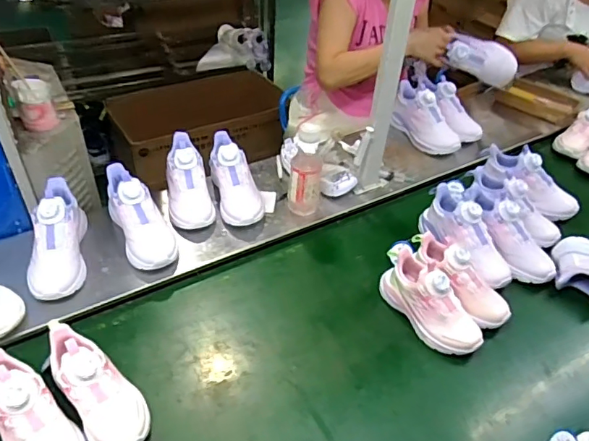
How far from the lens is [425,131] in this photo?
125.9 centimetres

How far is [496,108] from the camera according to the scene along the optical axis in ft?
5.06

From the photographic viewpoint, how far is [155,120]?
2.16 m

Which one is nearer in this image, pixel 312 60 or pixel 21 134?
pixel 21 134

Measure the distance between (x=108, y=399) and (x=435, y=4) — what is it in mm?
2367

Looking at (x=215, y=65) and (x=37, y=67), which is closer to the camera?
(x=37, y=67)

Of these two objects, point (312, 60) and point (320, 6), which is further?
point (312, 60)

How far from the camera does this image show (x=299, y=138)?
93.0 centimetres

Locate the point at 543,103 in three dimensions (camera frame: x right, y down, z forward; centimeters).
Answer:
(72.9, -34.4, 145.3)

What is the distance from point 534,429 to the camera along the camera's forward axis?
2.443ft

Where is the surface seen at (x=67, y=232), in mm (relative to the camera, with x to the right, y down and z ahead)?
(-382, 20, 835)

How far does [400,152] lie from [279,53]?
4.994ft

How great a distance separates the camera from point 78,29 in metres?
2.16

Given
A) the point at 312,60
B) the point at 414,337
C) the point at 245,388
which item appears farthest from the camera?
the point at 312,60

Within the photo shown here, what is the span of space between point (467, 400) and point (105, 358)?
0.54 meters

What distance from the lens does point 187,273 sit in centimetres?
90.4

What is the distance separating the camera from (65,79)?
6.793 feet

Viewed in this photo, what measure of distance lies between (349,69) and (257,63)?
994 millimetres

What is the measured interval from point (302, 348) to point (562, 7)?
1.34 metres

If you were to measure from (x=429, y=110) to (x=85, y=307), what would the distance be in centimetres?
90.1

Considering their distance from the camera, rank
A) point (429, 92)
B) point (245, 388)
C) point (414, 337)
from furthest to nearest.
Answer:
point (429, 92), point (414, 337), point (245, 388)

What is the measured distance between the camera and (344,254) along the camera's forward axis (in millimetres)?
990

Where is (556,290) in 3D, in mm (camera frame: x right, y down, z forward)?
(499, 133, 945)
